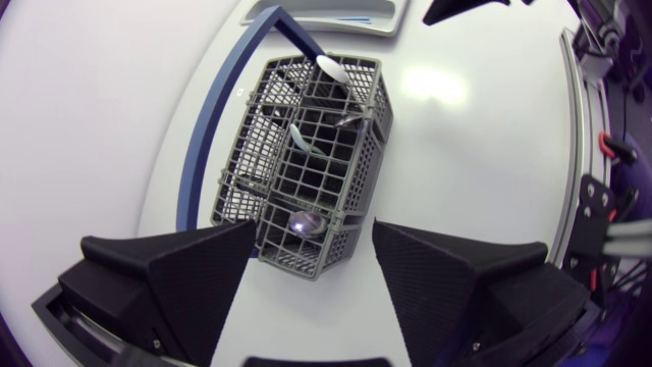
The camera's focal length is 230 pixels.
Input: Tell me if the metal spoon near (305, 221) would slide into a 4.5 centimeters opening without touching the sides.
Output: yes
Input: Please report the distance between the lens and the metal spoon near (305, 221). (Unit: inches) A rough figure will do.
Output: Around 7 inches.
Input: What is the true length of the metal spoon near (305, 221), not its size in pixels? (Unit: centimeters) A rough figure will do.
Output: around 3 centimeters
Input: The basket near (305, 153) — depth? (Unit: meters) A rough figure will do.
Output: It's about 0.22 meters away.
